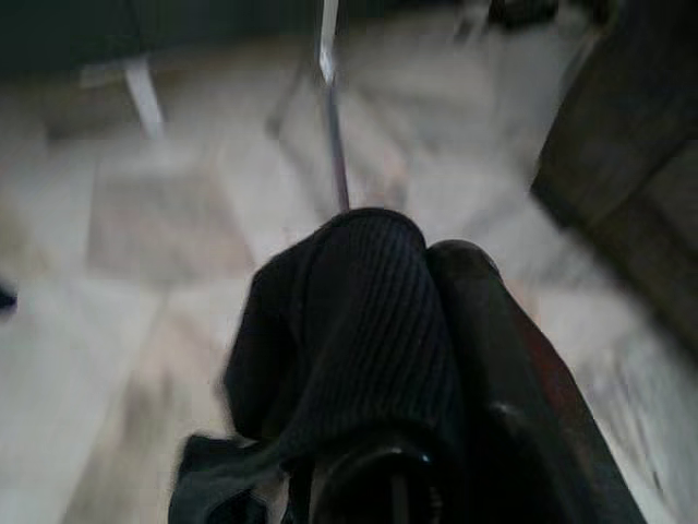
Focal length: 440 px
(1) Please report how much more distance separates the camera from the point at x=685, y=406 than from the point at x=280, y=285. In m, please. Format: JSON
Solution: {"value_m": 0.723}
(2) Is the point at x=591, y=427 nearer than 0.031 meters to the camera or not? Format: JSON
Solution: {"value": false}
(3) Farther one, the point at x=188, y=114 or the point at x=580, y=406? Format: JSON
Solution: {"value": "point at x=188, y=114"}
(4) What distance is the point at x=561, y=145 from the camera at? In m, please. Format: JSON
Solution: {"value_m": 0.846}
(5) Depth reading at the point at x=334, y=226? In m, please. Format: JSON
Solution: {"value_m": 0.079}
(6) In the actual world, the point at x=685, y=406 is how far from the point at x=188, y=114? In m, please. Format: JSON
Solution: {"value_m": 1.096}
